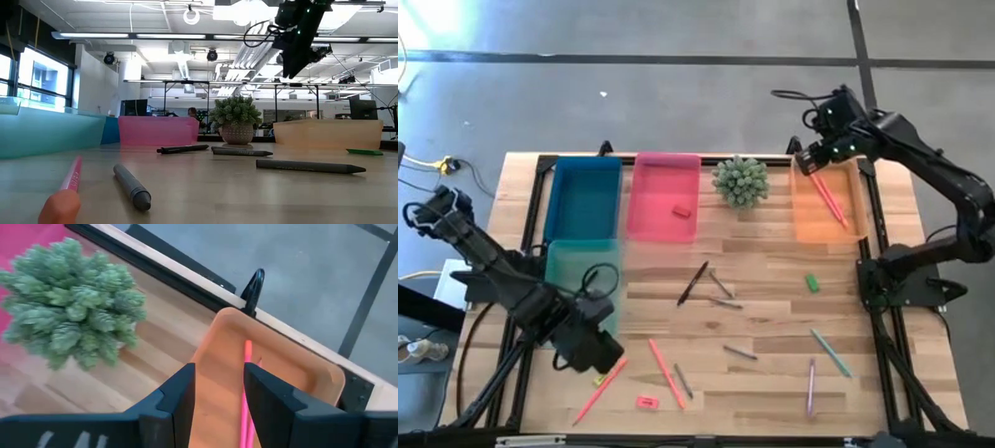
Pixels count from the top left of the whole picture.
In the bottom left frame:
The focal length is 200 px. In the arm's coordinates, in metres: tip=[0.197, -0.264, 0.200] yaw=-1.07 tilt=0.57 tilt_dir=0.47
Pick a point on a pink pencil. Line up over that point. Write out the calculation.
Pink pencil: at (244, 419)
Spot straight below the gripper: (207, 376)
Gap right in the image ≈ 0.054 m
Gap up in the image ≈ -0.062 m
Image right, in the arm's axes = (cos(yaw), sin(yaw)) = (cos(-1.07), sin(-1.07)) = (0.480, -0.877)
Image up, in the arm's axes = (-sin(yaw), cos(yaw)) = (0.877, 0.480)
Move = gap right · image right + gap up · image up = 0.054 · (0.480, -0.877) + (-0.062) · (0.877, 0.480) = (-0.028, -0.077) m
New position = tip + move = (0.197, -0.264) + (-0.028, -0.077) = (0.169, -0.341) m
Length of the move = √((-0.028)² + (-0.077)²) = 0.082 m
Lined up before moving (within 0.02 m)? 0.082 ≥ 0.02, so no
